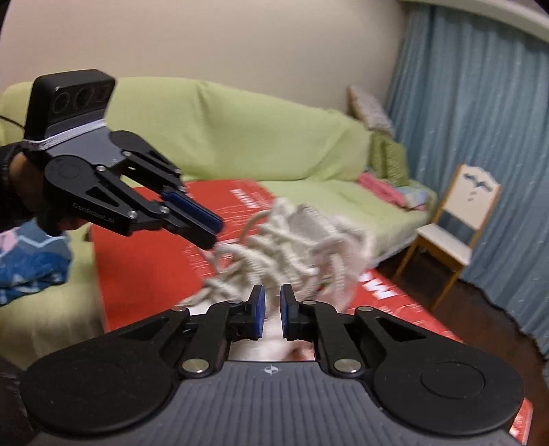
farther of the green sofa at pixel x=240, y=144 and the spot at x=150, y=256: The green sofa at pixel x=240, y=144.
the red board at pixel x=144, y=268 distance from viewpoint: 29.7 cm.
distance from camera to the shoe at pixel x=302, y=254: 18.9 cm.
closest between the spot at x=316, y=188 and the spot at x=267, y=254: The spot at x=267, y=254.
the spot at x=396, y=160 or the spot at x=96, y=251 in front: The spot at x=96, y=251.
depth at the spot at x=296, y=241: 19.1 cm.
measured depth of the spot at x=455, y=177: 145.9 cm.
